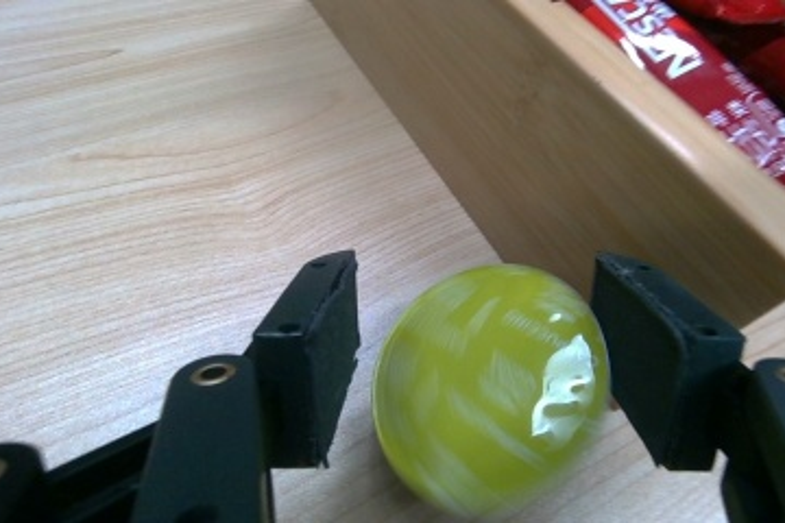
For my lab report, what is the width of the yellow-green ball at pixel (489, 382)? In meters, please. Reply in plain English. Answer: Measured across, the yellow-green ball at pixel (489, 382) comes to 0.04 meters.
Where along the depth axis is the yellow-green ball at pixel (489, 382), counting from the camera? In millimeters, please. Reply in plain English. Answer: The yellow-green ball at pixel (489, 382) sits 75 millimeters from the camera.
